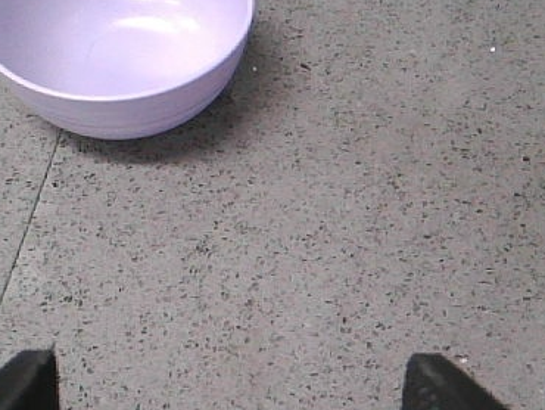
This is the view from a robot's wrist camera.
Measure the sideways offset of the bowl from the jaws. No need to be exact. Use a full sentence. In the left-right direction, the bowl is displaced from the claw by 64 mm left.
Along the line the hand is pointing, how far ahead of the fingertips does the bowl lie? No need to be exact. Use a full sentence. Looking down the gripper's axis, the fingertips are behind the bowl by 316 mm.
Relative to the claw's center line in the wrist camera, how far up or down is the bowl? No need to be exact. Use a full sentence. In the end effector frame, the vertical misalignment between the approach axis and the bowl is 28 mm up.
